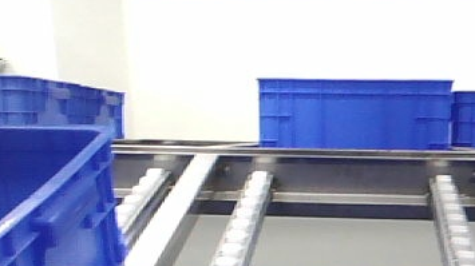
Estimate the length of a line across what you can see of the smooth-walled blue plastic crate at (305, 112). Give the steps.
True span ≈ 39.2 cm
Edge pixels: (259, 113), (448, 115)
Span in pixels = sqrt((448 - 259)^2 + (115 - 113)^2) = 189 px
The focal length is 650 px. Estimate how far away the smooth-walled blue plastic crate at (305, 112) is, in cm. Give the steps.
Depth = focal length * true span / span in pixels = 650 * 39.2 / 189 = 134.8 cm
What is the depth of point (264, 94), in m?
1.371
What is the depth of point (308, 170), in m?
1.059
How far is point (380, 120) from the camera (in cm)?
136.3
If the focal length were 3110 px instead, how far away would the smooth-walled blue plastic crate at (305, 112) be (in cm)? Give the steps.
Depth = focal length * true span / span in pixels = 3110 * 39.2 / 189 = 645.0 cm
